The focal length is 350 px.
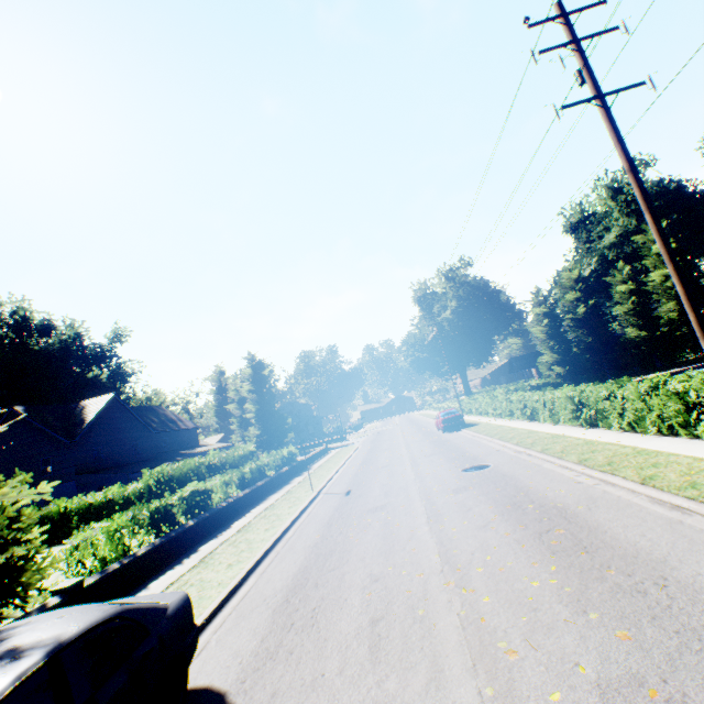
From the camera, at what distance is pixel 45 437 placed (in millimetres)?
31094

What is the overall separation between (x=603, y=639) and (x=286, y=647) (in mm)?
4051

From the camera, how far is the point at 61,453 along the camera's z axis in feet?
101

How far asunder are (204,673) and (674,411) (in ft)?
41.4

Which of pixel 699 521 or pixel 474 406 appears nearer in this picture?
pixel 699 521

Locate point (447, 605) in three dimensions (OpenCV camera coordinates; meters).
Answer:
(1.38, 3.67, 5.10)

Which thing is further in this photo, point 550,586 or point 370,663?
point 550,586

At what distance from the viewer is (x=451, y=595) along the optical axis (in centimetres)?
532

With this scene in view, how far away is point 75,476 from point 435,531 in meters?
34.4

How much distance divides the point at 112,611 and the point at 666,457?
455 inches

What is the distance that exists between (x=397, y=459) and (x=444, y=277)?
40.0 m

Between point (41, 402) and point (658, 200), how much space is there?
8887 cm

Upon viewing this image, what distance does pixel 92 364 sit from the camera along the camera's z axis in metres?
51.7

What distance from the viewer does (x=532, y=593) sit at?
4.89 m

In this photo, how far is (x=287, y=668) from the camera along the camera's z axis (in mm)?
4629

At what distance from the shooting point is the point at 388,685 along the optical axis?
3898mm

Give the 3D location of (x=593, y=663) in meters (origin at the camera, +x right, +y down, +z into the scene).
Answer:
(2.42, 3.12, 3.52)

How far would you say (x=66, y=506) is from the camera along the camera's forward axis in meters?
22.0

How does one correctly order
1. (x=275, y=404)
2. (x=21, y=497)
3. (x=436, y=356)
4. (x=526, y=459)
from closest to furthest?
(x=21, y=497), (x=526, y=459), (x=275, y=404), (x=436, y=356)

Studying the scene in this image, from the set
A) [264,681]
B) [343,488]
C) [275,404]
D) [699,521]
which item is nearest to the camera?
[264,681]

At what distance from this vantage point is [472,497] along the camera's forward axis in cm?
977

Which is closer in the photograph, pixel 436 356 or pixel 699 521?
pixel 699 521

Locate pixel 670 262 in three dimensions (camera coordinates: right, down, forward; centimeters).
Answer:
(718, -202, 793)
